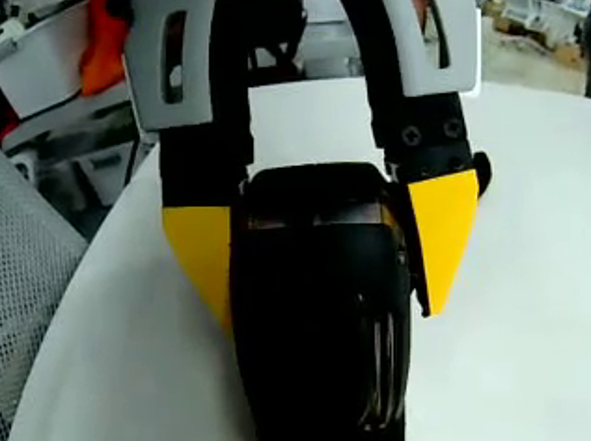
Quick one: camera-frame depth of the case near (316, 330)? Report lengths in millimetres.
89 millimetres

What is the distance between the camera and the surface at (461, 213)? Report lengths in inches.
4.3 inches

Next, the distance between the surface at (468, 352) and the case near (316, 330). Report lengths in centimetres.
9.8 centimetres

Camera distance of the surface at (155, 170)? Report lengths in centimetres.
32.4 centimetres

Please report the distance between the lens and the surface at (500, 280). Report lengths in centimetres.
18.0 centimetres

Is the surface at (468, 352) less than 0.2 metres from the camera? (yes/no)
yes

